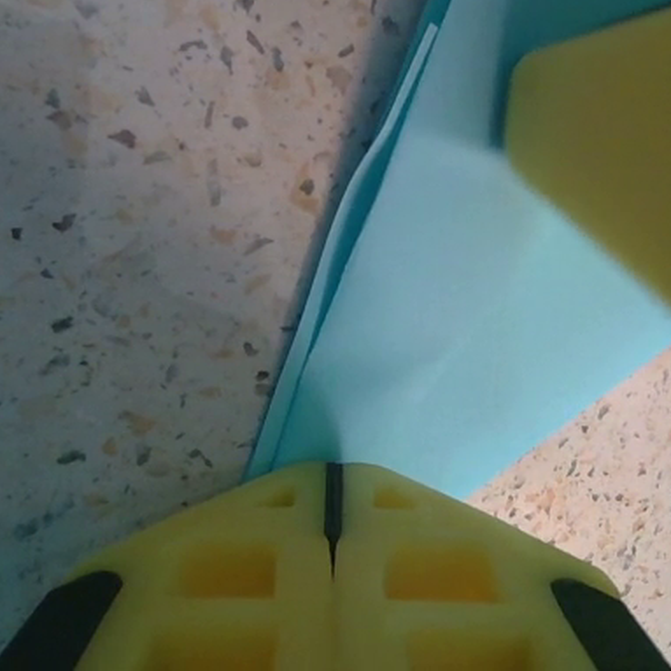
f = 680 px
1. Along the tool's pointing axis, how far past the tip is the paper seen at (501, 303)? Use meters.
0.023 m.
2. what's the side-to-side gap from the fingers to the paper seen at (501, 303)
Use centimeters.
Right 2.5 cm.
